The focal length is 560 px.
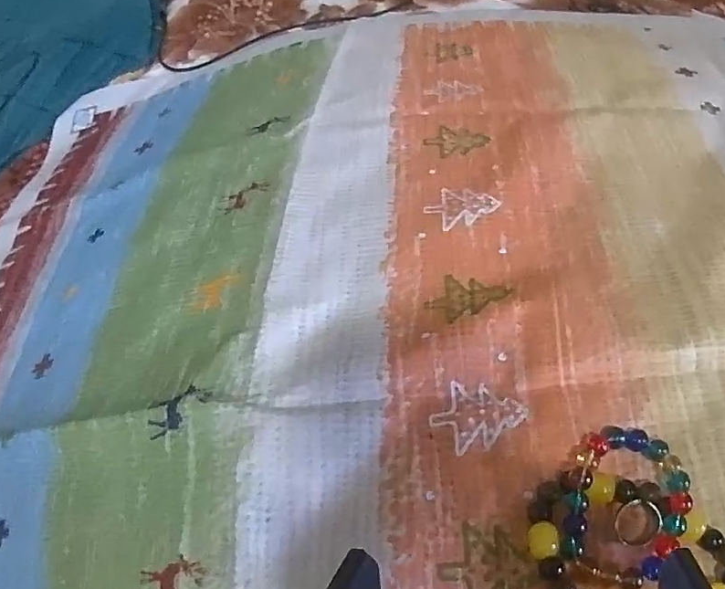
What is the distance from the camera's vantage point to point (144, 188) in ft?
1.379

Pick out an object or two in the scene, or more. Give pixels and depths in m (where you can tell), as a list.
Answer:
- teal garment (25, 49)
- striped cloth (344, 259): 0.306 m

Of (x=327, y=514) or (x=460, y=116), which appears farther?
(x=460, y=116)

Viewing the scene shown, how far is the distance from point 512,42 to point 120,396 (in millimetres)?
407

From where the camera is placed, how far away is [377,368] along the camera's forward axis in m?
0.255

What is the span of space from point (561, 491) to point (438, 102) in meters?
0.295

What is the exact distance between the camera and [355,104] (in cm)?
41.2

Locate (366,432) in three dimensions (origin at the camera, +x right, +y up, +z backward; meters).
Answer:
(0.001, -0.058, -0.234)

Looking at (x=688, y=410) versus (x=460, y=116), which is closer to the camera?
(x=688, y=410)

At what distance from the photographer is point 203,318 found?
30.2cm

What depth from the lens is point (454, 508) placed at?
0.670 ft

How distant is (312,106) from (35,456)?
1.009ft

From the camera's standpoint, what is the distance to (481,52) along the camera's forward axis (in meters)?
0.442

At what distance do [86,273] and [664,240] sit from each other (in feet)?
1.222

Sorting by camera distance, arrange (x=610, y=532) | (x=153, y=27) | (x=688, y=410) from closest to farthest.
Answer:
(x=610, y=532), (x=688, y=410), (x=153, y=27)

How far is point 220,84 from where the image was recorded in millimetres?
512

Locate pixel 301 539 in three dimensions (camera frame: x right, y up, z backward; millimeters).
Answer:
(-28, -94, -208)

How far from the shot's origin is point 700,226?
26.9cm
